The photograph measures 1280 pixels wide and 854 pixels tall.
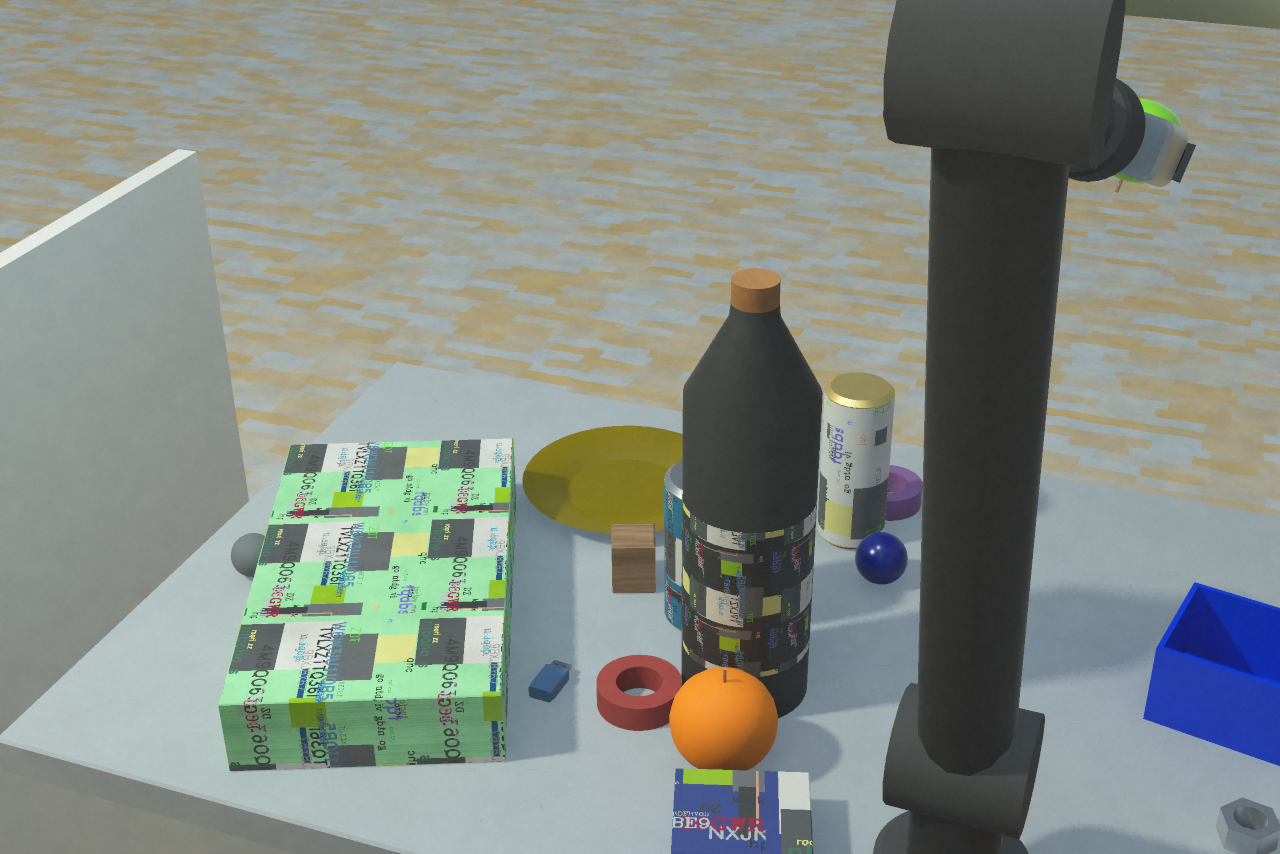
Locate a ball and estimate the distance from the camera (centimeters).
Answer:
[247, 553], 125.1 centimeters

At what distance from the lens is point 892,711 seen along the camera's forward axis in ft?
3.700

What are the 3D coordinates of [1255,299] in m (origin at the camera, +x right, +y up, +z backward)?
(1.275, 0.264, -3.417)

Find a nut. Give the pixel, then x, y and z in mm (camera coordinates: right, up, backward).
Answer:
[1250,819], at (379, -244, -1024)

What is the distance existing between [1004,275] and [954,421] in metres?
0.086

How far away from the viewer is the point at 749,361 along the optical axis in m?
1.000

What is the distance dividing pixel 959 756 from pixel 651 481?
21.26 inches

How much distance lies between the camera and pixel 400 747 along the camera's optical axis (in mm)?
1076

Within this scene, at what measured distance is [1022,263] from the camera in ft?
2.146

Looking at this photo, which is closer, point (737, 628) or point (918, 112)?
point (918, 112)

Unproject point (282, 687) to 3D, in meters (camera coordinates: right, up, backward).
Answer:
(-0.231, -0.168, -1.067)

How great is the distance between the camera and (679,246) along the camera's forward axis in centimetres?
367.6

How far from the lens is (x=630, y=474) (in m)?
1.390

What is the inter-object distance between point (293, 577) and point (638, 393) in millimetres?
1941

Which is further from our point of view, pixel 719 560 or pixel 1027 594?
pixel 719 560

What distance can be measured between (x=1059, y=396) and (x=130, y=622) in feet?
7.176

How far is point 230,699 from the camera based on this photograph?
1057 millimetres

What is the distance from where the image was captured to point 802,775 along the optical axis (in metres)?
1.032

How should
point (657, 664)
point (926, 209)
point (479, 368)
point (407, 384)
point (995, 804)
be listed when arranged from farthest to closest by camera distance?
point (926, 209) → point (479, 368) → point (407, 384) → point (657, 664) → point (995, 804)
